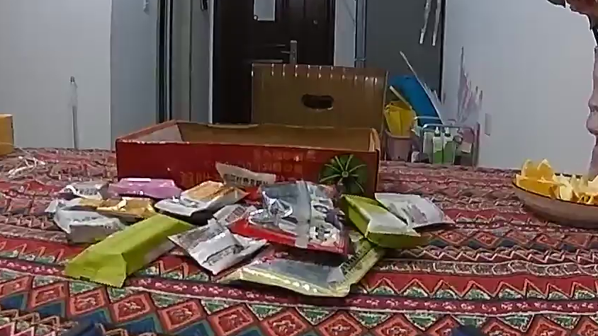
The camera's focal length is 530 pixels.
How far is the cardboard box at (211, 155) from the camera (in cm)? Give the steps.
True span ≈ 32.0 cm
Endpoints: (116, 151), (378, 163)
Span in pixels = sqrt((378 - 116)^2 + (163 - 151)^2) = 262 px
Depth = focal length * true span / span in pixels = 530 * 32.0 / 262 = 64.7 cm
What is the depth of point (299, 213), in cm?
44.9
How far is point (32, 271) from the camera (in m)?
0.403
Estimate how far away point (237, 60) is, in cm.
506.7
